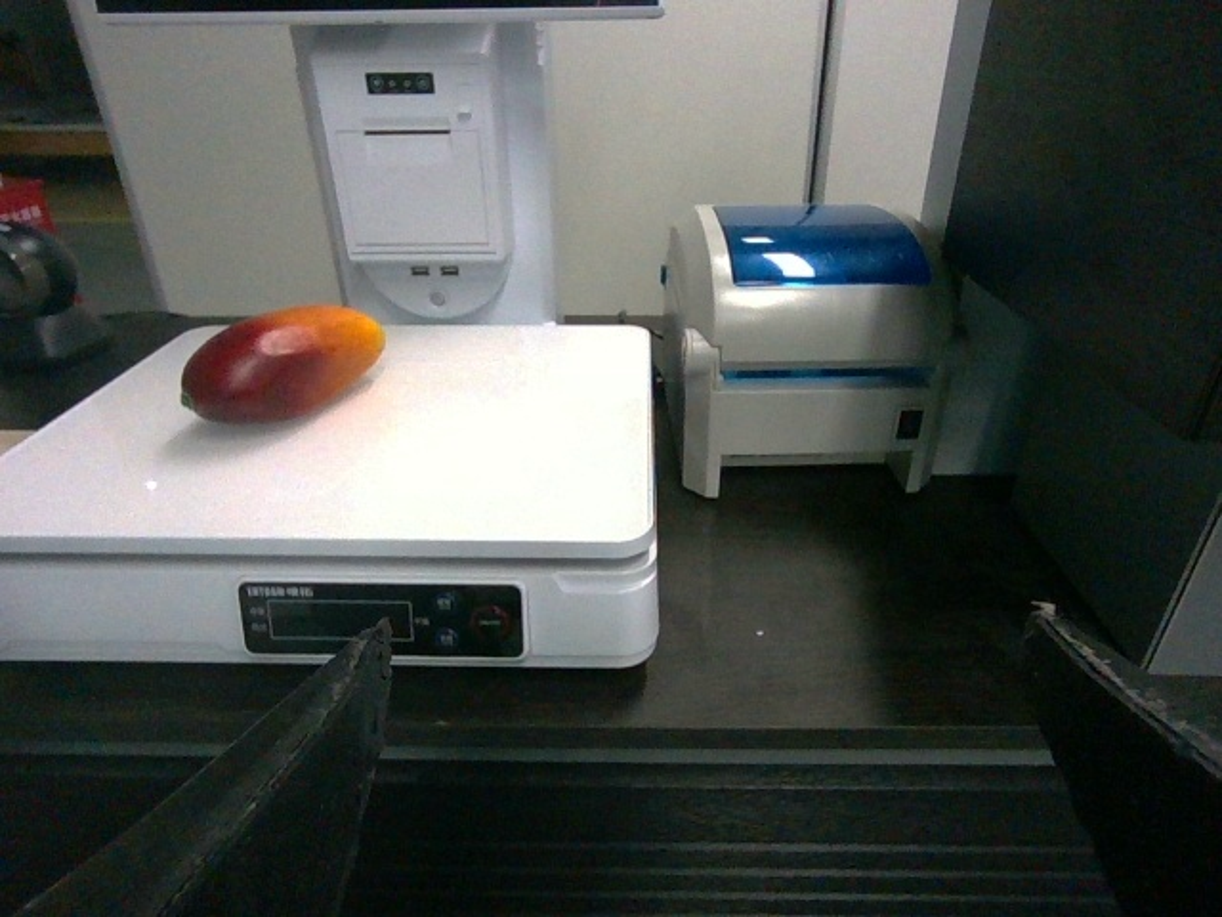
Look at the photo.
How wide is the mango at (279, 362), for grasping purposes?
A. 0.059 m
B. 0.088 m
A.
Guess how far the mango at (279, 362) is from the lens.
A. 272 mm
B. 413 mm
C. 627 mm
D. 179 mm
B.
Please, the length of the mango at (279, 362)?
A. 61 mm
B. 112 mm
B.
